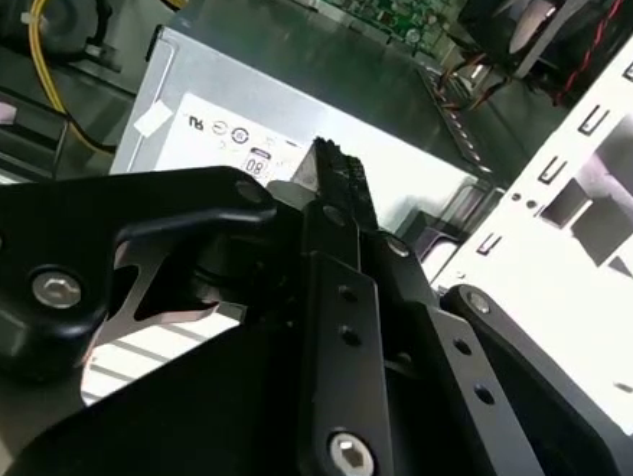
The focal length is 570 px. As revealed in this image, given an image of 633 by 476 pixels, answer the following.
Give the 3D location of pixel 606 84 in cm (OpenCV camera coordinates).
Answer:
(9.7, -5.1, 19.2)

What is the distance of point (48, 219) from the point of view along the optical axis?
8.2 cm

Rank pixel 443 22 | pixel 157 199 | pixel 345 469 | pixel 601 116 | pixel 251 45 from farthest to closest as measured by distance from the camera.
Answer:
1. pixel 443 22
2. pixel 251 45
3. pixel 601 116
4. pixel 157 199
5. pixel 345 469

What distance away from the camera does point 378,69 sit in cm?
29.0

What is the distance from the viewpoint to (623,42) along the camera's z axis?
191 millimetres

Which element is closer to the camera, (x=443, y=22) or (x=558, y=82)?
(x=558, y=82)

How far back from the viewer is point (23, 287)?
0.07m

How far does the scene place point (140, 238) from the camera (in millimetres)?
91

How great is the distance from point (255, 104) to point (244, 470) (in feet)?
0.54

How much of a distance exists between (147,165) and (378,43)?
183 millimetres

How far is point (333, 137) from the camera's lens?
0.22m

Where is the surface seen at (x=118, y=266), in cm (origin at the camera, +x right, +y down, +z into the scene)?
(-3.2, 0.4, 9.0)

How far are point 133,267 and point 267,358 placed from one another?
29 millimetres

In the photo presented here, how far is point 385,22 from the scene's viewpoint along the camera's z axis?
33.0cm

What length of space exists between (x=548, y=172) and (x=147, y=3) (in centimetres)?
25.1

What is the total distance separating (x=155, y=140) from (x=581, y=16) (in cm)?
15.9

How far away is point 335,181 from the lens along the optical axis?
14.4 cm

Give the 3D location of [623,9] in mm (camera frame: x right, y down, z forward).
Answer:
(101, -75, 188)

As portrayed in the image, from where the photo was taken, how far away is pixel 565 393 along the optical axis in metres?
0.10

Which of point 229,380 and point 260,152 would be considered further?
point 260,152

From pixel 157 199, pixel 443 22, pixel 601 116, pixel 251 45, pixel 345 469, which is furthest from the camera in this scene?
pixel 443 22

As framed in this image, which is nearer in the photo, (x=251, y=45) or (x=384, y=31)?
(x=251, y=45)

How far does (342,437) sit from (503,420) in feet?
0.09
